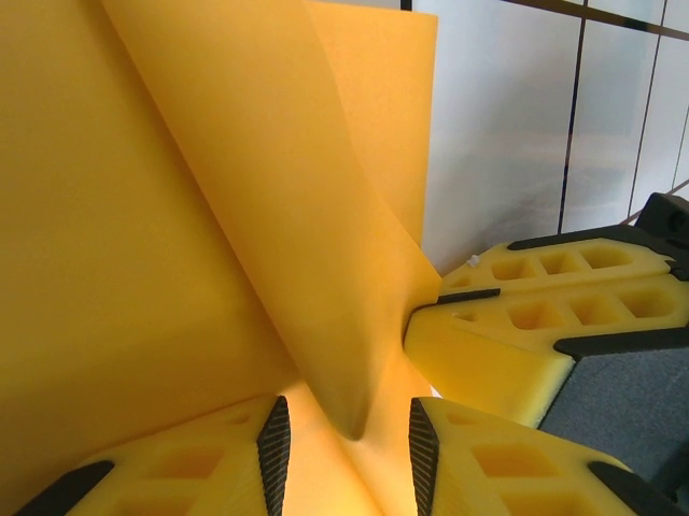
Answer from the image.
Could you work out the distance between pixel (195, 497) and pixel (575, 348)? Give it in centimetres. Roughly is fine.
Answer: 8 centimetres
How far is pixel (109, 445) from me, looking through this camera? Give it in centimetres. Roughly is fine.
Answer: 7 centimetres
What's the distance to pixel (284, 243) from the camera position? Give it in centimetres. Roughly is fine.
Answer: 8 centimetres
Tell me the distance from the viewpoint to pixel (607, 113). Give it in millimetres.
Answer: 191 millimetres
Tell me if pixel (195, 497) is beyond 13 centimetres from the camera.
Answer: No
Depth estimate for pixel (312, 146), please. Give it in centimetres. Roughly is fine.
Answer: 8 centimetres
